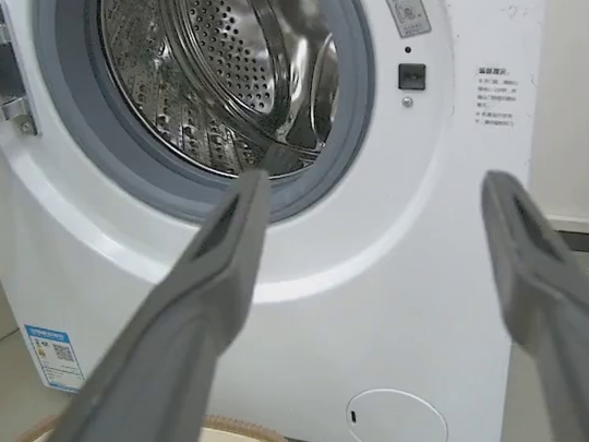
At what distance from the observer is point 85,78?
57.6 cm

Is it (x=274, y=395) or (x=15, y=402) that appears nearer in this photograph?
(x=274, y=395)

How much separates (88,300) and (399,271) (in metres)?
0.38

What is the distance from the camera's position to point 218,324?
0.09 metres

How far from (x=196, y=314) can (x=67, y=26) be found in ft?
1.75

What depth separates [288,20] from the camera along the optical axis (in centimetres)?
81.0

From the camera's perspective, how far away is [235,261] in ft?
0.30

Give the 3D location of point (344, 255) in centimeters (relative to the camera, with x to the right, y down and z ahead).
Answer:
(4.9, 3.3, 53.3)

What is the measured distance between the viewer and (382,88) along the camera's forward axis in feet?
1.42

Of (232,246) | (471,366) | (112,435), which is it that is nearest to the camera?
(112,435)

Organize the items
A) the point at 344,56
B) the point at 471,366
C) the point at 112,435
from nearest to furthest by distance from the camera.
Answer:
the point at 112,435 < the point at 344,56 < the point at 471,366

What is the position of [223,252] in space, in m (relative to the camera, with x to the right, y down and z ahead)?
(-0.012, 0.005, 0.093)

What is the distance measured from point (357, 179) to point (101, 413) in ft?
1.41

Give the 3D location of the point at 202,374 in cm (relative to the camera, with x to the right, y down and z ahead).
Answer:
(-1.3, 2.1, 8.1)

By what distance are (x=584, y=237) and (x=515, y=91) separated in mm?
684

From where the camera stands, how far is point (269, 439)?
1.771 feet

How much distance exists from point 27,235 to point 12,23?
238mm

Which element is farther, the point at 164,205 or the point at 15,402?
the point at 15,402

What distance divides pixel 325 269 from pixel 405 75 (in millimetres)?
216

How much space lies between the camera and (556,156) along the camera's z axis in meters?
0.89

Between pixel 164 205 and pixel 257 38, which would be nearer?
pixel 164 205

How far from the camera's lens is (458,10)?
36.3 cm

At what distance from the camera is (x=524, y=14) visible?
348 mm
